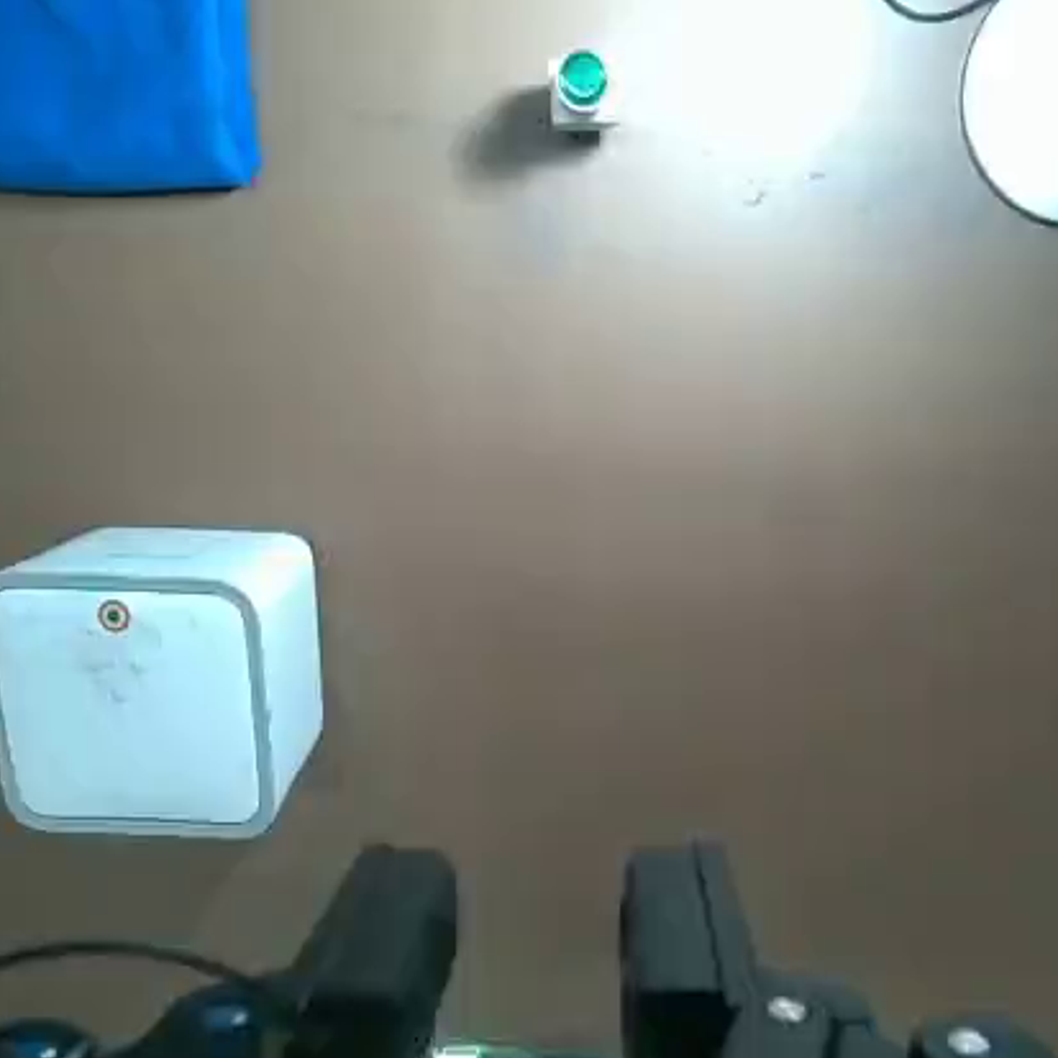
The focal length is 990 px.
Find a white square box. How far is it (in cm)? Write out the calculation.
Location: (152, 680)
Opposite edges: (148, 529), (148, 836)
Apparent size = 836 - 529 = 307 px
Real size ≈ 17.3 cm
Depth = focal length × real size / apparent size = 990 × 17.3 / 307 = 55.8 cm
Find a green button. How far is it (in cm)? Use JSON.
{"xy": [582, 83], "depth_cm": 46.4}
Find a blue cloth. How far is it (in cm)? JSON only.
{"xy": [57, 60], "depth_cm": 50.6}
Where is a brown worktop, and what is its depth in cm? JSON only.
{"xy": [803, 593], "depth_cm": 61.6}
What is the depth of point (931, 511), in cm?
60.0
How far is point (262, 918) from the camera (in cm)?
69.4
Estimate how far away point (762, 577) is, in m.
0.61
